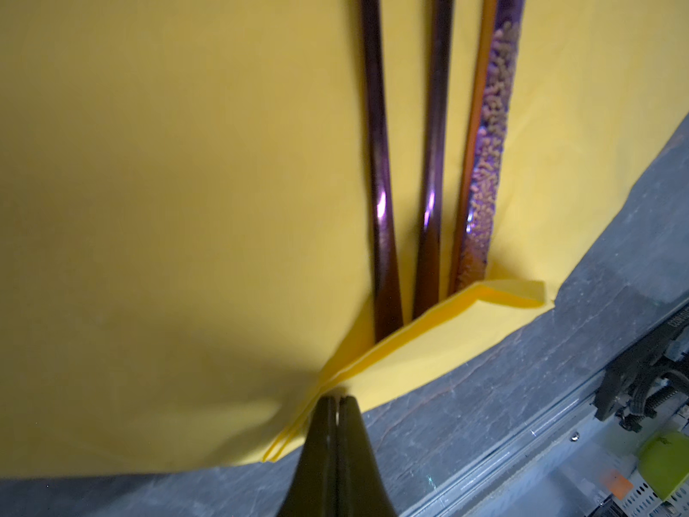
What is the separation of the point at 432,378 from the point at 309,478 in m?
0.064

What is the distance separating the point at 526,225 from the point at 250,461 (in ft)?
0.391

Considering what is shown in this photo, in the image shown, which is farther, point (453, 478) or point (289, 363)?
point (453, 478)

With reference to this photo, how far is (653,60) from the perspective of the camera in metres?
0.099

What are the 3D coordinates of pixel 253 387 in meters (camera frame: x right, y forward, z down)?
(-0.025, 0.080, 0.033)

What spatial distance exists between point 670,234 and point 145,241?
27.4cm

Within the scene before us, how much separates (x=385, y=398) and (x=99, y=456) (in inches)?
3.27

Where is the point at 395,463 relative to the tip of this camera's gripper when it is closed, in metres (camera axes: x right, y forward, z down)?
(0.028, 0.048, 0.044)

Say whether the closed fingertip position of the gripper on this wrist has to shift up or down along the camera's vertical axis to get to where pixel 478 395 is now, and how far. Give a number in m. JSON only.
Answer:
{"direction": "down", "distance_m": 0.018}

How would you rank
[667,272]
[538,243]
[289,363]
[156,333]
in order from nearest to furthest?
[156,333]
[289,363]
[538,243]
[667,272]

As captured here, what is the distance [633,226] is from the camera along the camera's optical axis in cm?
15.7

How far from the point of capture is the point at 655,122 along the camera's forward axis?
11.7 cm

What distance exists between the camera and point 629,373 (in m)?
0.250

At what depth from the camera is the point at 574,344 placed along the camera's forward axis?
0.187m

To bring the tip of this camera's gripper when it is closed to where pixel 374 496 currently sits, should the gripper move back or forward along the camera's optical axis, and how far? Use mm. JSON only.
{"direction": "back", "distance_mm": 35}

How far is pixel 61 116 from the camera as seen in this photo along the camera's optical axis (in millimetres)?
42

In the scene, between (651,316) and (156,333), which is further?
(651,316)

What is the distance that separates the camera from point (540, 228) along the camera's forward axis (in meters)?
0.109

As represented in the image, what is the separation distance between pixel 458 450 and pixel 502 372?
0.053m

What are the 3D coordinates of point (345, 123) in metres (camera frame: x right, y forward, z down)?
(0.000, 0.062, -0.028)

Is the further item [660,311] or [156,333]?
[660,311]

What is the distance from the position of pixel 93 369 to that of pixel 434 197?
8.9 cm

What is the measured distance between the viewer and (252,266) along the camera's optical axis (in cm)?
6.6

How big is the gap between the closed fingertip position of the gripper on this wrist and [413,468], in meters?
0.089

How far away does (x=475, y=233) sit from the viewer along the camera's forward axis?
0.092 meters

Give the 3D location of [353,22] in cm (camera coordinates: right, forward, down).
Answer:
(0.2, 5.5, -4.3)

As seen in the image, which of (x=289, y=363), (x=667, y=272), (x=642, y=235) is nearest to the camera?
(x=289, y=363)
